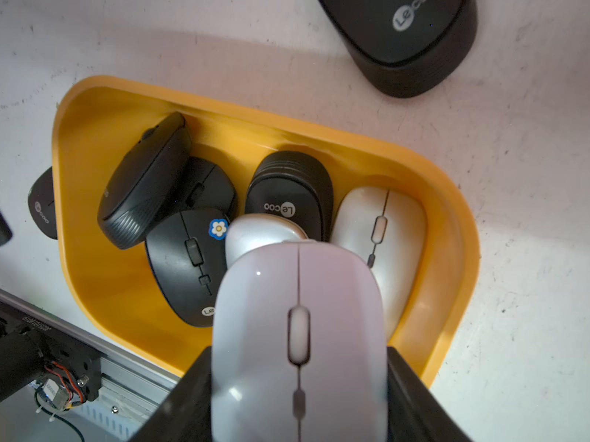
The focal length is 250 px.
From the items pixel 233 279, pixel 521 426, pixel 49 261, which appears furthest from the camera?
pixel 49 261

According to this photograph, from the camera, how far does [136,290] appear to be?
214 mm

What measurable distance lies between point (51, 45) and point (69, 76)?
1.13 inches

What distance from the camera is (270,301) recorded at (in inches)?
3.30

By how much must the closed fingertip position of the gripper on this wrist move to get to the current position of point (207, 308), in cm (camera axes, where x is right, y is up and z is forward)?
(-6.6, -0.7, 8.3)

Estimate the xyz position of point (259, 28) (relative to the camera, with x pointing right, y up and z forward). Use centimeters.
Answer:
(-2.4, 12.3, 17.1)

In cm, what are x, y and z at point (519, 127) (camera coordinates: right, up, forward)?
(13.0, 5.0, 13.7)

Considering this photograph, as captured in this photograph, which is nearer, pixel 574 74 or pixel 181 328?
pixel 574 74

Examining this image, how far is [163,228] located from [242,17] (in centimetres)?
14.5

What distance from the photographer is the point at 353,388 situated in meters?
0.07

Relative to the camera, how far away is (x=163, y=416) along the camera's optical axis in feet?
0.22

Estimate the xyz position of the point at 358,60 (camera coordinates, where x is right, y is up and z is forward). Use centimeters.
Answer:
(3.6, 8.4, 13.8)

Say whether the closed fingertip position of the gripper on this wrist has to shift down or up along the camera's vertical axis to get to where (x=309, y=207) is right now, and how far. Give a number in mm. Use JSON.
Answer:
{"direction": "up", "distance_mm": 59}

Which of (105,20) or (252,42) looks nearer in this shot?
(252,42)

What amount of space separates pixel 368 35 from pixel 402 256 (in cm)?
11.7

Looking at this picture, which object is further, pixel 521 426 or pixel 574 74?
pixel 521 426

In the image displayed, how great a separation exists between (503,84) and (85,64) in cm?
31.7

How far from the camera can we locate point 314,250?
0.09m

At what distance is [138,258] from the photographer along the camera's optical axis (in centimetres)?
21.6

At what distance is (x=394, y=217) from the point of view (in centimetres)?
14.9

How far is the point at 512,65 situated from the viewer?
133 millimetres

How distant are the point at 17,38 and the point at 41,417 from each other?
18.38 inches

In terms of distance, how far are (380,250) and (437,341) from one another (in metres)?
0.05

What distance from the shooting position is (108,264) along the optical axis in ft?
0.66

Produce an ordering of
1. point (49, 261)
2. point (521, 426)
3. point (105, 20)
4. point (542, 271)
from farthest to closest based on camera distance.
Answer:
point (49, 261), point (105, 20), point (521, 426), point (542, 271)

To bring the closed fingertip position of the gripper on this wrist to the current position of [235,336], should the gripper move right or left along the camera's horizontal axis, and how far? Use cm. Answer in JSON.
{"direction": "left", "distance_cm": 2.4}

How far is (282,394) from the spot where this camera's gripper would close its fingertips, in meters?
0.02
